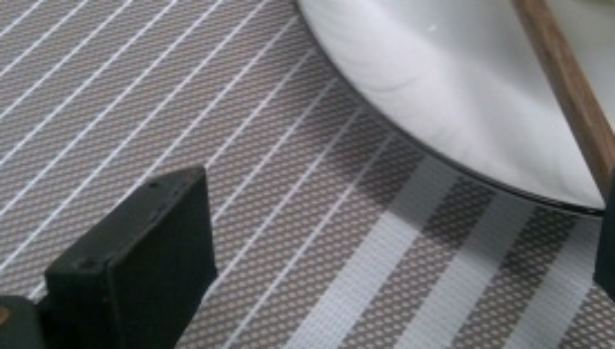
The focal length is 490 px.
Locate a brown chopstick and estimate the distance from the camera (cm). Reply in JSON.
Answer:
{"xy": [546, 54], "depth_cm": 10.6}

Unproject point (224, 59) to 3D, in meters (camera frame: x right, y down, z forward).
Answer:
(-0.026, -0.037, 0.161)

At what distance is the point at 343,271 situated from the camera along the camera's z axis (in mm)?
132

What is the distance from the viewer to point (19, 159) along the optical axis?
0.156 metres

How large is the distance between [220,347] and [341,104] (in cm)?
7.7

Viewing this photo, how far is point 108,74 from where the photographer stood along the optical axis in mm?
164

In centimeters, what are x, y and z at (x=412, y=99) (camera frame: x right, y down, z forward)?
(3.0, -2.1, 13.4)

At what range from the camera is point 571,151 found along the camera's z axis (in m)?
0.127

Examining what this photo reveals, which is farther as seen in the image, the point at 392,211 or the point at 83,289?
the point at 392,211

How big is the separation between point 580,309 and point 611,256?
4.4cm

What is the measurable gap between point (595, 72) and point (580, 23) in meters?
0.018

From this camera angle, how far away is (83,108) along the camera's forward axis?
0.160m

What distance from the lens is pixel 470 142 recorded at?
12.8 centimetres

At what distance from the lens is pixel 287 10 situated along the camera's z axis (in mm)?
165

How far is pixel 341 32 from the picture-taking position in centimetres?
13.7

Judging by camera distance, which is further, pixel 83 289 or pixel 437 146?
pixel 437 146

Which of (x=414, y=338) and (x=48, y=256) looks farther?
(x=48, y=256)
